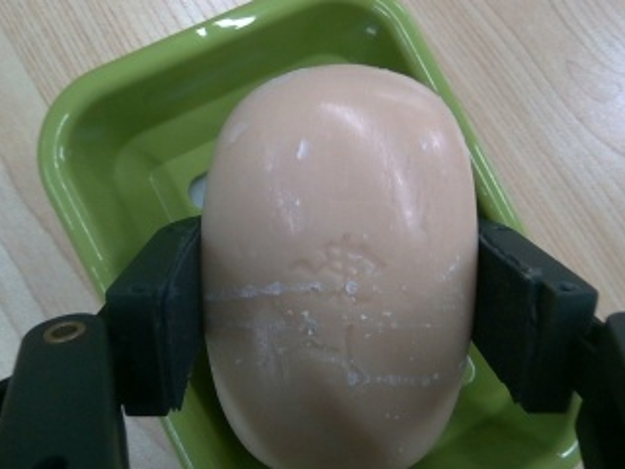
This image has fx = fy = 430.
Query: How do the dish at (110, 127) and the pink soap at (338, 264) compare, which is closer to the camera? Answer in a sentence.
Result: Pretty sure it's the pink soap.
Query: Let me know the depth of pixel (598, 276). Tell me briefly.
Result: 0.139 metres, roughly.
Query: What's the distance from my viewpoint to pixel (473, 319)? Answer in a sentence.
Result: I'd say 0.091 metres.
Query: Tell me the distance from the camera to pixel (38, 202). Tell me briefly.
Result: Looks like 0.122 metres.
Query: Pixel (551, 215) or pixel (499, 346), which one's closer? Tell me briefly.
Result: Going with pixel (499, 346).
